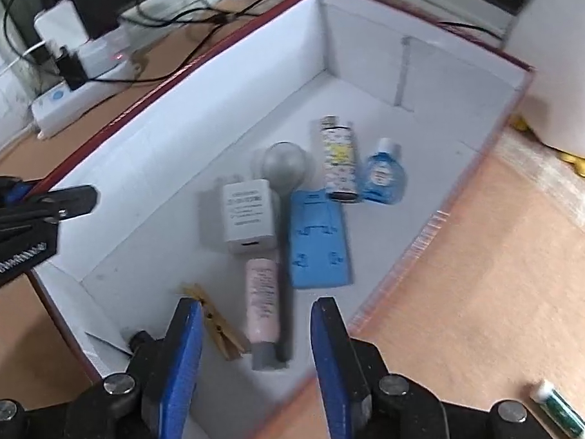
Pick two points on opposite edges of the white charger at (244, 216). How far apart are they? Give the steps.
Actual size ≈ 3.4 cm
Edges: (223, 219), (272, 213)
Apparent size = √((272 - 223)² + (219 - 213)²) = 49 px
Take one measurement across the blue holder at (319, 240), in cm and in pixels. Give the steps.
Actual size ≈ 4.2 cm
Edges: (288, 241), (347, 237)
Apparent size = √((347 - 288)² + (241 - 237)²) = 59 px
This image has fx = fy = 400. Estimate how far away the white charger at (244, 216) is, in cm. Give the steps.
Distance = focal length × actual size / apparent size = 400 × 3.4 / 49 = 27.8 cm
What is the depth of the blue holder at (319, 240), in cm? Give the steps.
Distance = focal length × actual size / apparent size = 400 × 4.2 / 59 = 28.5 cm
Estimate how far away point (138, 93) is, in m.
0.410
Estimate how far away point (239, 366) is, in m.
0.244
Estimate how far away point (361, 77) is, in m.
0.349
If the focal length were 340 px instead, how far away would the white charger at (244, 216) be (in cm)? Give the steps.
Distance = focal length × actual size / apparent size = 340 × 3.4 / 49 = 23.6 cm
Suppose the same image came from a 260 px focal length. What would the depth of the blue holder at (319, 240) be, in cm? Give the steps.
Distance = focal length × actual size / apparent size = 260 × 4.2 / 59 = 18.5 cm
